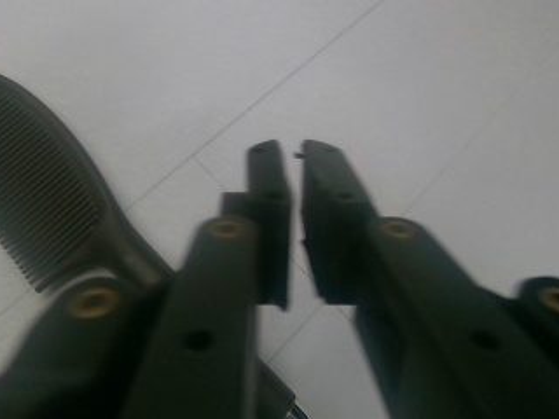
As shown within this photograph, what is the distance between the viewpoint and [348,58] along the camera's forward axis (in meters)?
0.208

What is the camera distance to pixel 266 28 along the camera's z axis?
0.665 feet

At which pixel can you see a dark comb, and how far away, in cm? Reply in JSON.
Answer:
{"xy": [9, 166], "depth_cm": 16.0}

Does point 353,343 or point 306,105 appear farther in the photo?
point 306,105

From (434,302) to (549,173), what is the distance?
20.0cm

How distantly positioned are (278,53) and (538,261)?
0.573 ft

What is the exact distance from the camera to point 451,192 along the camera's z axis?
201mm

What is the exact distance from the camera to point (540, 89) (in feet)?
0.742

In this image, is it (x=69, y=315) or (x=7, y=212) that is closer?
(x=69, y=315)

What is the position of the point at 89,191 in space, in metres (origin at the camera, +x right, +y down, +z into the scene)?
(-0.083, -0.008, 0.162)

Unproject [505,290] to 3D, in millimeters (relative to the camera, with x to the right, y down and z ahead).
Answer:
(114, 41, 194)

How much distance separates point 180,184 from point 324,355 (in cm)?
10.2

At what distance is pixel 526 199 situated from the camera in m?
0.208

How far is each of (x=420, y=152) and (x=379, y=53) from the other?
0.198 feet

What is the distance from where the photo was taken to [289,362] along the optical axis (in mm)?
168

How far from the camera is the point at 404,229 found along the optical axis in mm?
82

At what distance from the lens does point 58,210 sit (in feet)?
0.520

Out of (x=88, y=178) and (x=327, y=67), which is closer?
(x=88, y=178)
